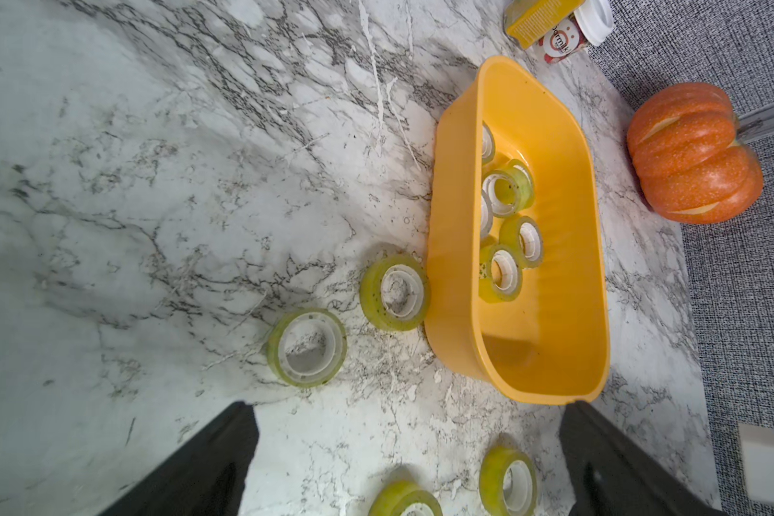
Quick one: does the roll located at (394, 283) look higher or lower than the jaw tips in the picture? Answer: higher
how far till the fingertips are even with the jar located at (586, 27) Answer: 37.1cm
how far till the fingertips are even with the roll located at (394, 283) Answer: 11.9cm
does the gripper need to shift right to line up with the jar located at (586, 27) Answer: yes
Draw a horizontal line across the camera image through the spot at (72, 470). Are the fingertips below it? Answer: no
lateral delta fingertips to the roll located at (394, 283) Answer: left 0.5cm
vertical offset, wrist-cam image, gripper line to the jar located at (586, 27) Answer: up 11.9cm
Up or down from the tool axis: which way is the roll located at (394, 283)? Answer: down
